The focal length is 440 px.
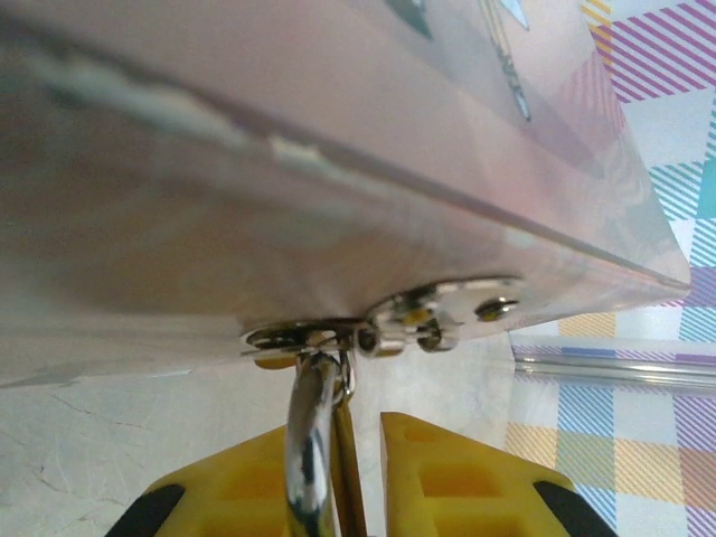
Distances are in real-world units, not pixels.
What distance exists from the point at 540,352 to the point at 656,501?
285mm

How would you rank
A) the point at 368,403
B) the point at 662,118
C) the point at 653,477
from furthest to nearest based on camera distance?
the point at 653,477
the point at 662,118
the point at 368,403

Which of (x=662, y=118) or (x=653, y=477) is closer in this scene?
(x=662, y=118)

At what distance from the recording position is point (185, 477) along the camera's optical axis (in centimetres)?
6.5

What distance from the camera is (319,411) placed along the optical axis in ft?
0.21

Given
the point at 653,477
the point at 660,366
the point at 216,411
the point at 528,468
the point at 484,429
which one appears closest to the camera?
the point at 528,468

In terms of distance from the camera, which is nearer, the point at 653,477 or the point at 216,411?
the point at 216,411

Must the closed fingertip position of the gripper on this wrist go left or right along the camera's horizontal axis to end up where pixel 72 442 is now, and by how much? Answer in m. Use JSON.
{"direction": "left", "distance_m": 0.095}

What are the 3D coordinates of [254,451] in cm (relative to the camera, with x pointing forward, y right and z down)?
(7.3, -1.6, 3.0)

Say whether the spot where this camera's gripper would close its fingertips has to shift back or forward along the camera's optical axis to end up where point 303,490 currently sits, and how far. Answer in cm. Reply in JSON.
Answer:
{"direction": "back", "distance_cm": 3.2}

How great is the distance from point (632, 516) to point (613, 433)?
128 mm

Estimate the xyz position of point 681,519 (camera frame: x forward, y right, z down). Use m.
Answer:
(0.636, 0.482, 0.365)

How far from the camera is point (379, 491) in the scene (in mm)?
339

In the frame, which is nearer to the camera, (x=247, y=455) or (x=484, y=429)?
(x=247, y=455)

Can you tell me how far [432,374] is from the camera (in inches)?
17.53

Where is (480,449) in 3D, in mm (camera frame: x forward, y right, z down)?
(72, 21, 29)

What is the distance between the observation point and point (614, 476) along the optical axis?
703 millimetres

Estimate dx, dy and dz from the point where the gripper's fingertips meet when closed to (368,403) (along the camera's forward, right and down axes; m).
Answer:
(0.236, 0.012, 0.064)

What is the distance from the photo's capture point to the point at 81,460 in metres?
0.15

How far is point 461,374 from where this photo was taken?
53.1 centimetres

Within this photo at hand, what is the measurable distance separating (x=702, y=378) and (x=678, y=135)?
0.47 metres

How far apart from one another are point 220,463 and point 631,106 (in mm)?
546

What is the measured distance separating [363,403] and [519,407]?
24.62 inches

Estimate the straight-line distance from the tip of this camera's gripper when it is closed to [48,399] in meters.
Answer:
0.11

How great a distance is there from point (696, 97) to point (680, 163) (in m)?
0.08

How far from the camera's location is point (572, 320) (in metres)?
0.75

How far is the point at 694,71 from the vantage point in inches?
16.60
